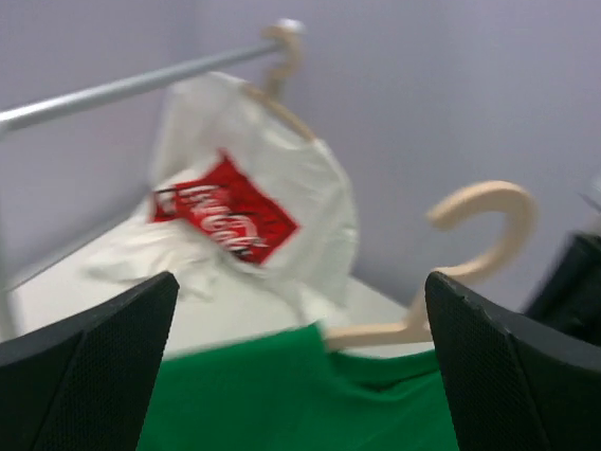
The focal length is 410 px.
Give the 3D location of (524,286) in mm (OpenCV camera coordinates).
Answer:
(423, 115, 755)

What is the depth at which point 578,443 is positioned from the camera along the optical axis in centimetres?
6.6

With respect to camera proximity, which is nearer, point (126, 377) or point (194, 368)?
point (126, 377)

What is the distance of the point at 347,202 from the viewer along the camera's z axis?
656mm

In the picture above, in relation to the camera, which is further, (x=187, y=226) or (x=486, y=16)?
(x=187, y=226)

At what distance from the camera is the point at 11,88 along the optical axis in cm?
54.2

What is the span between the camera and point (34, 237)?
68.9 cm

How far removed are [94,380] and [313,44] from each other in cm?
74.6

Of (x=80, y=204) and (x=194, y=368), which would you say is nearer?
(x=194, y=368)

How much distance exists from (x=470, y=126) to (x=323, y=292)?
38.3cm

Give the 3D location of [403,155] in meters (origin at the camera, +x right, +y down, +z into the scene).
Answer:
(0.190, -0.129, 0.754)

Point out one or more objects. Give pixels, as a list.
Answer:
- hanger hook [518,217]
- shirt [302,409]

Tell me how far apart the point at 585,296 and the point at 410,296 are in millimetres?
601

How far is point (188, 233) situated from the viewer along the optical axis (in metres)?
0.833

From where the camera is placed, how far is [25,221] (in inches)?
26.00

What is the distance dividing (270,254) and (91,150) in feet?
1.150

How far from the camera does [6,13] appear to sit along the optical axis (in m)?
0.497

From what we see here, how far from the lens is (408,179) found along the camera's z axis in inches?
30.36
